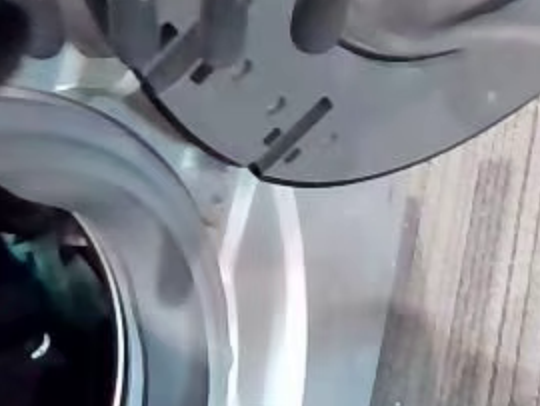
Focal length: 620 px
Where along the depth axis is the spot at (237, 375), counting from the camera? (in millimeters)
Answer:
About 373 millimeters.
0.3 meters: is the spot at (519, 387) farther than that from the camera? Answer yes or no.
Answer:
yes
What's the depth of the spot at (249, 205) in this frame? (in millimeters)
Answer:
Around 350 millimeters.
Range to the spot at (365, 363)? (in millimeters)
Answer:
It's roughly 548 millimeters from the lens.
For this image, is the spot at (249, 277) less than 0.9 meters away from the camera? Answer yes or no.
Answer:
yes
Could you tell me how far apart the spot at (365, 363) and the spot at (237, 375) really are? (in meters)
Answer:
It comes to 0.205 meters.
